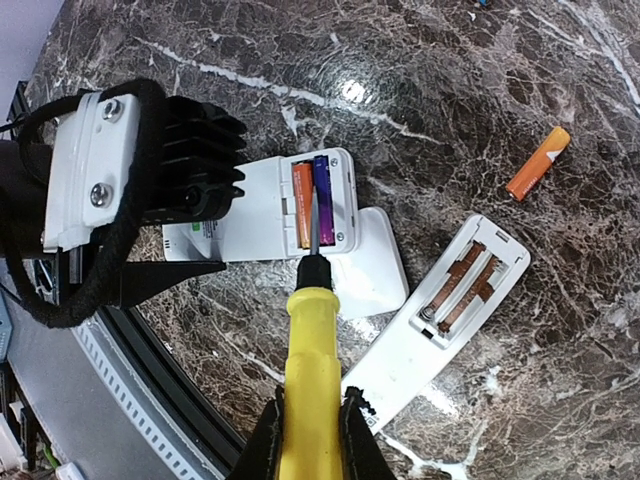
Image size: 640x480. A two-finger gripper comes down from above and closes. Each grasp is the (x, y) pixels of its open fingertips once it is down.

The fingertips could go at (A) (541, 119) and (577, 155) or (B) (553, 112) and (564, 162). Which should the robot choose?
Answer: A

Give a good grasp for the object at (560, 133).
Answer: [[513, 141], [559, 188]]

